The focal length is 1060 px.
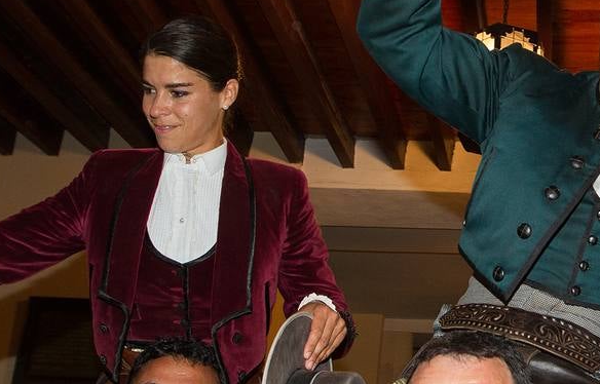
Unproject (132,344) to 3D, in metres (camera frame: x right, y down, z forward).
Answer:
(-0.39, 0.36, 2.60)

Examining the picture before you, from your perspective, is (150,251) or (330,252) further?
(330,252)

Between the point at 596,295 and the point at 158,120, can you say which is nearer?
the point at 596,295

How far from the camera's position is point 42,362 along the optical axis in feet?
23.9

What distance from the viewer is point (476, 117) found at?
75.7 inches

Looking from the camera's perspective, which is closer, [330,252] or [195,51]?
[195,51]

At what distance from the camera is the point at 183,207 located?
2689 mm

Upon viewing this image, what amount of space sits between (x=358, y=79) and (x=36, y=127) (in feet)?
8.17

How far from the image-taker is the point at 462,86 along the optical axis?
1878 mm

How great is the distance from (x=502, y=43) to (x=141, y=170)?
2.28 meters

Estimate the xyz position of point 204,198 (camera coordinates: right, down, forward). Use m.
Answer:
(-0.23, 0.02, 2.69)

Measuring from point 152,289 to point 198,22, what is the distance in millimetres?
669

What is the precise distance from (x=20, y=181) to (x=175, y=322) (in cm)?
544

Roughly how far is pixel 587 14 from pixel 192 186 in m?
3.40

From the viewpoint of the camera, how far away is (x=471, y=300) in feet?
6.00

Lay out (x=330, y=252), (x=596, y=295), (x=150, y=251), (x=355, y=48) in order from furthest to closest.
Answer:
(x=330, y=252), (x=355, y=48), (x=150, y=251), (x=596, y=295)

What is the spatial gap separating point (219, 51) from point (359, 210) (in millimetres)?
4694

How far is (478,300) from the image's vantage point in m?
1.82

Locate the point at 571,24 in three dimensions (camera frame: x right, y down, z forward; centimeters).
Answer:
(146, -91, 558)

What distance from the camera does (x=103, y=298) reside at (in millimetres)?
2595

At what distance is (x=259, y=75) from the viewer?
6.10m

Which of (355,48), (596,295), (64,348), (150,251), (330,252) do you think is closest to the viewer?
(596,295)

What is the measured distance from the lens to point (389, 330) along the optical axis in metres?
11.4
